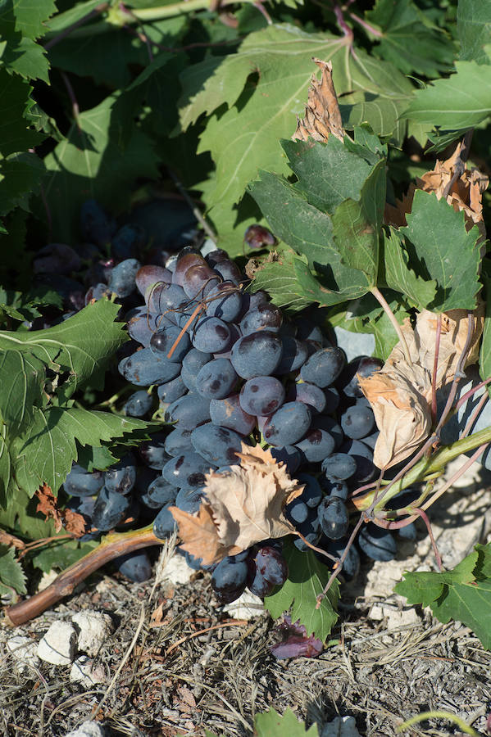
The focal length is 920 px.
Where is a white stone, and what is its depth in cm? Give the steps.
Pixel: (58, 644)
Endpoints: (50, 662), (68, 622)
Size in the image = √((68 - 50)² + (662 - 622)²) = 44 px
True size ≈ 2.0 cm
Distance = focal length × true size / size in the image = 920 × 2.0 / 44 = 41.8 cm
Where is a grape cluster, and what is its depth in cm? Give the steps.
Pixel: (225, 404)
Endpoints: (91, 201), (347, 574)
Size in the image = √((347 - 91)² + (574 - 201)²) = 452 px
True size ≈ 20.8 cm
Distance = focal length × true size / size in the image = 920 × 20.8 / 452 = 42.3 cm
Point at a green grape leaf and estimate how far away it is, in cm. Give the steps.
Pixel: (279, 101)
Endpoints: (183, 127), (391, 66)
Size in the image = √((391 - 183)² + (127 - 66)²) = 217 px
True size ≈ 11.8 cm
Distance = focal length × true size / size in the image = 920 × 11.8 / 217 = 50.0 cm
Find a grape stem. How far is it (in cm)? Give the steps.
Pixel: (80, 572)
Endpoints: (8, 620), (151, 526)
Size in the image = √((151 - 8)² + (620 - 526)²) = 171 px
True size ≈ 8.2 cm
Distance = focal length × true size / size in the image = 920 × 8.2 / 171 = 44.1 cm
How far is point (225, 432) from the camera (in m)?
0.408
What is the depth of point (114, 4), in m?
0.538
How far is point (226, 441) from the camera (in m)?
0.405
